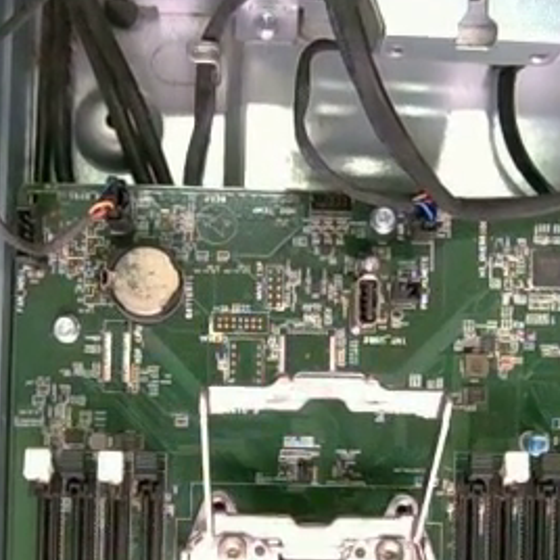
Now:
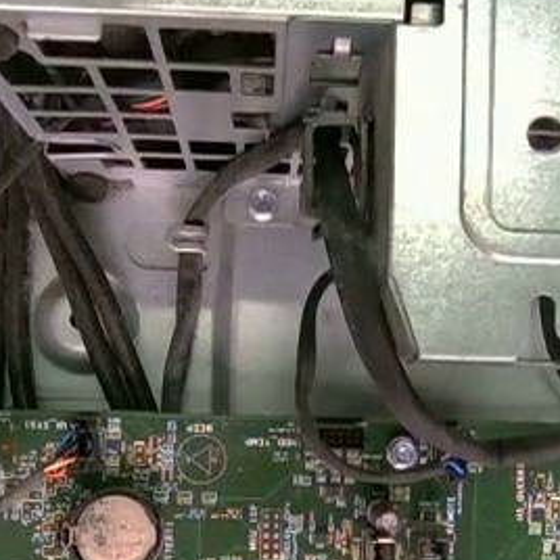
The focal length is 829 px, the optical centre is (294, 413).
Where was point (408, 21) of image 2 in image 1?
out of view
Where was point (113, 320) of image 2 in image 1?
[143, 117]
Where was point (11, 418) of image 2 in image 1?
[58, 190]
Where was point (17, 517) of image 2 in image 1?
[63, 271]
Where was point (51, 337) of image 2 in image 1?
[89, 137]
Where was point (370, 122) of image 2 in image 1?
out of view
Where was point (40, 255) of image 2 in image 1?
[81, 69]
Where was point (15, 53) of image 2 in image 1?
out of view
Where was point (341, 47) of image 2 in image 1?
out of view
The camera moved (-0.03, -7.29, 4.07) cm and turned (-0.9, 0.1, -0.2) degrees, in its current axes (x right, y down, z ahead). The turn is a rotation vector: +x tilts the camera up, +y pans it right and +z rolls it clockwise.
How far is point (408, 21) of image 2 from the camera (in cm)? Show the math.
Match in image 1: out of view, so can't triangulate
Depth ≈ 13.3 cm
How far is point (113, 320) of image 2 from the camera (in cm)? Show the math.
Match in image 1: (143, 117)
Lens distortion: small
With the camera's turn undone = (143, 117) rotated by (0.9, -0.1, 0.2) degrees = (142, 102)
Shift in y = 102 - 320 = -218 px
Pixels from centre = 102 - 413 = -311 px
Depth = (focal length · move down - pixels from centre · move ahead) / shift = (829 · (-7.29) - (-311) · 4.07) / (-218) = (-6043.41 - (-1265.77)) / (-218) = -4777.64 / (-218) = 21.9 cm
